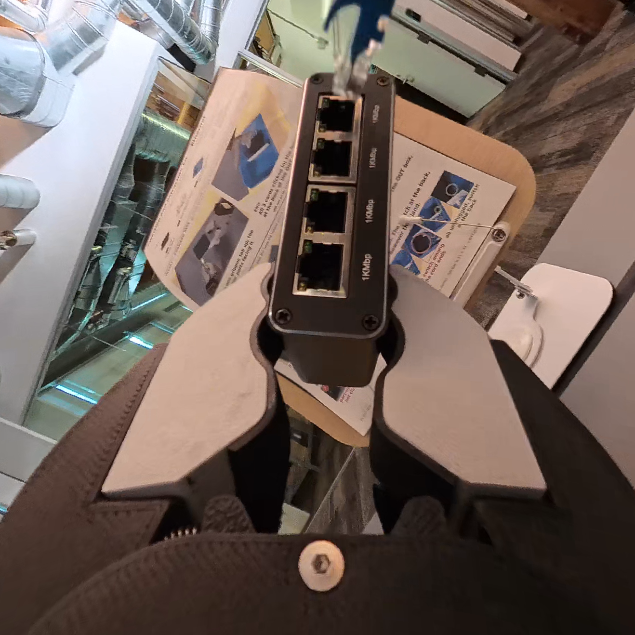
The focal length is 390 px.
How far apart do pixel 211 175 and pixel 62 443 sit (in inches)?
17.66

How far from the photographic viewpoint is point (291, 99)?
1.327 feet

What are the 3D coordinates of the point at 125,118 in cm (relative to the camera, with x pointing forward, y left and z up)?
(248.6, 123.5, 130.7)

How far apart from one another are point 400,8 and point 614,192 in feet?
13.00

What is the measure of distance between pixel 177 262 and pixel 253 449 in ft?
1.52

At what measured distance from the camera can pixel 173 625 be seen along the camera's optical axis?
0.158 ft

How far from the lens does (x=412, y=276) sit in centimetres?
11.6

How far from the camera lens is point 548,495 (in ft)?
0.20

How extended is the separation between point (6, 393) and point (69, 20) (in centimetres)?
257.4

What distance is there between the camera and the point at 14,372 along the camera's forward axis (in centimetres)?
300.4

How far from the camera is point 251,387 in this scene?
0.271 feet

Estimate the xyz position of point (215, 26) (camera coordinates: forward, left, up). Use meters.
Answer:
(3.021, 0.814, 2.370)

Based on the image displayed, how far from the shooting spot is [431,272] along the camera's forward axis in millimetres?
368

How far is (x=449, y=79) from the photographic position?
3901mm

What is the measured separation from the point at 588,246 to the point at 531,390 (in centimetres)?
45.1

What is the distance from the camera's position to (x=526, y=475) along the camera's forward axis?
2.55 inches

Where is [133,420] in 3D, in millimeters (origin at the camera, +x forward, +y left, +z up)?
(77, 35, -19)

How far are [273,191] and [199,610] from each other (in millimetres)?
415
